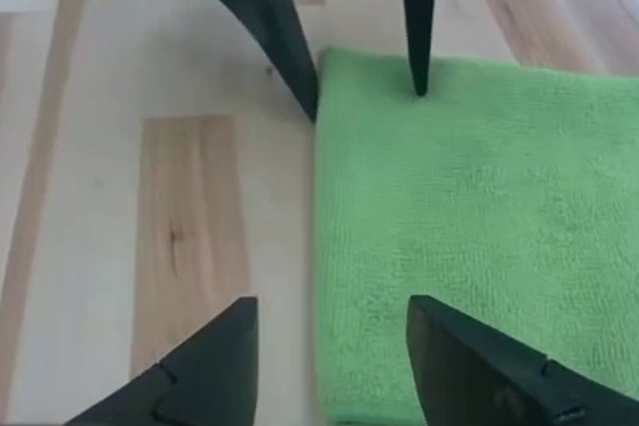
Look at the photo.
How much distance separates the camera from the green towel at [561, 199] in inches? Answer in JSON. Answer: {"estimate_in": 7.9}
left or right for the green towel
Answer in JSON. Answer: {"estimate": "right"}
